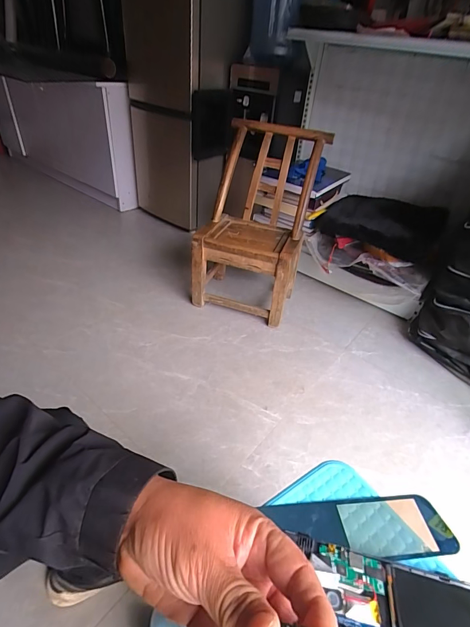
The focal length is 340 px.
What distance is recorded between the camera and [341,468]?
461 mm

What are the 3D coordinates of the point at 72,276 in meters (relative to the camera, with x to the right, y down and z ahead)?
(-0.778, -0.177, 1.640)

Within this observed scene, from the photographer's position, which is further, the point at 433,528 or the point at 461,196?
the point at 461,196

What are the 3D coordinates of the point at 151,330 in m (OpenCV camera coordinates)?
(-0.325, 0.068, 1.337)

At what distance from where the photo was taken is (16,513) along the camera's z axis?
24.2 centimetres

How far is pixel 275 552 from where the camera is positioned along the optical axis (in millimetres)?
209

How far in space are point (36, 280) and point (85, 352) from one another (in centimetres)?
56.8

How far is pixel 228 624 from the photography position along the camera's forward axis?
176mm

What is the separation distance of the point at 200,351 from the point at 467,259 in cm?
97.9

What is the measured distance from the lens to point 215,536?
21.2 centimetres

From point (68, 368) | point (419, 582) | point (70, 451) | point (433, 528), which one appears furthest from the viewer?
point (68, 368)

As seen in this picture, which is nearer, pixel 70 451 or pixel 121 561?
pixel 121 561

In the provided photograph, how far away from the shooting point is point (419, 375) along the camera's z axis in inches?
49.08

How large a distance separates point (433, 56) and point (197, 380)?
133.2 centimetres

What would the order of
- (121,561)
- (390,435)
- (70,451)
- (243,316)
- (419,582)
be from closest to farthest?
(121,561) < (70,451) < (419,582) < (390,435) < (243,316)

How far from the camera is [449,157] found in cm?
139.2

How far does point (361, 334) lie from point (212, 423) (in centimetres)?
74.7

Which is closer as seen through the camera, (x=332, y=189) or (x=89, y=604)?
(x=89, y=604)

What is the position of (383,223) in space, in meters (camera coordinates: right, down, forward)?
(0.599, -0.364, 1.380)

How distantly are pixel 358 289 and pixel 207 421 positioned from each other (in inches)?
35.75

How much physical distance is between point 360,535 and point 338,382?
826 millimetres

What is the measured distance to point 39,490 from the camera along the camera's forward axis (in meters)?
0.245

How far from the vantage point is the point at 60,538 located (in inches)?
9.68
